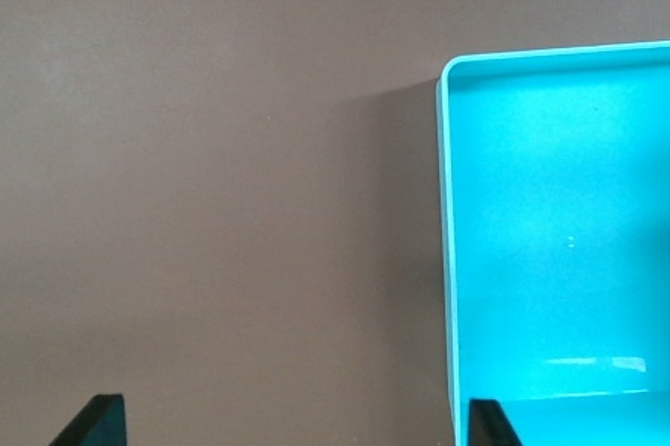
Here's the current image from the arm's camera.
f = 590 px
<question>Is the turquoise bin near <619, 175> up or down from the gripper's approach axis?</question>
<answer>Shift up.</answer>
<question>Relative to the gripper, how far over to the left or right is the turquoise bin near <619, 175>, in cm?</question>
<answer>My estimate is 25.3 cm right.</answer>
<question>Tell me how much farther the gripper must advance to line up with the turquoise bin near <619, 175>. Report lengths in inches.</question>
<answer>The turquoise bin near <619, 175> is 13.4 in ahead.</answer>
